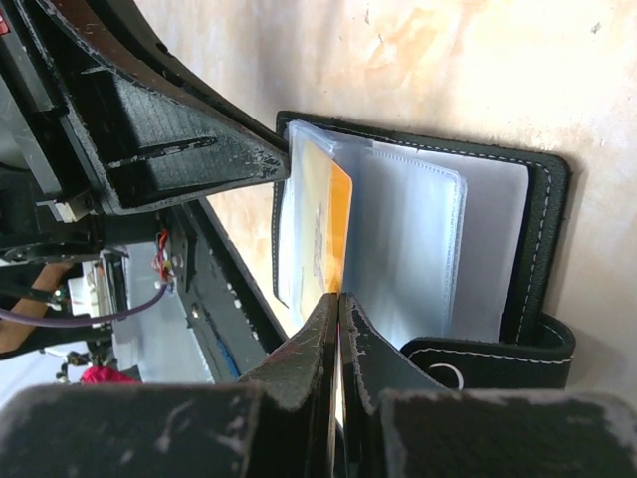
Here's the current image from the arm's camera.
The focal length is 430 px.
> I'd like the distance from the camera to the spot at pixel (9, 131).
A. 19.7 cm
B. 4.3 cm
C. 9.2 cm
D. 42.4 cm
A.
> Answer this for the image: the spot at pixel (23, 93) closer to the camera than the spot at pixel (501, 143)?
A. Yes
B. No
B.
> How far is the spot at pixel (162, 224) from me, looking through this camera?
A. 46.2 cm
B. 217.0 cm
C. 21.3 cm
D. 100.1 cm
A.
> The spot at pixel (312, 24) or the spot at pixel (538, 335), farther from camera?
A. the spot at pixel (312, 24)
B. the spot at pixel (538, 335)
A.
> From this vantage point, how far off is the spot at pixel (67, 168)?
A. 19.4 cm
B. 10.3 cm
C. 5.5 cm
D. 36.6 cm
A.
